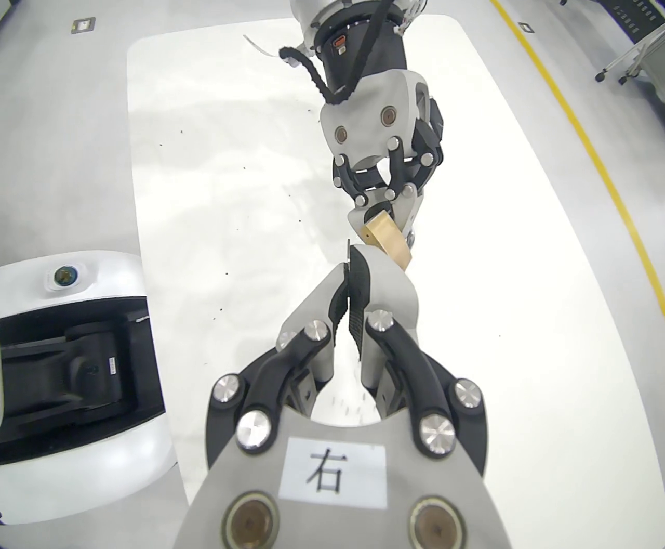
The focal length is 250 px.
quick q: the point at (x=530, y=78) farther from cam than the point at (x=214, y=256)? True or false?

true

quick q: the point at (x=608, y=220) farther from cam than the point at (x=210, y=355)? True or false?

true

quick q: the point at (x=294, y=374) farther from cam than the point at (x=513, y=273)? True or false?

false

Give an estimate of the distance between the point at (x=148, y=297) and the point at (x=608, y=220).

approx. 215.6 centimeters

